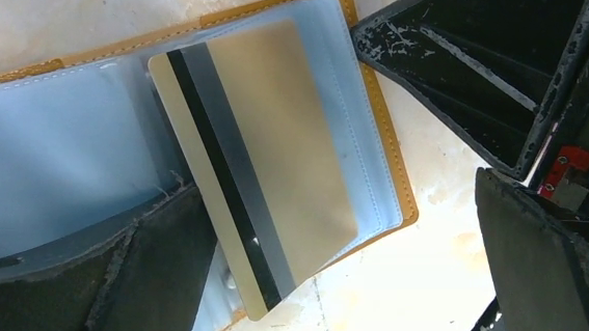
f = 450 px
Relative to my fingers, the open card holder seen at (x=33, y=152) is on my left.
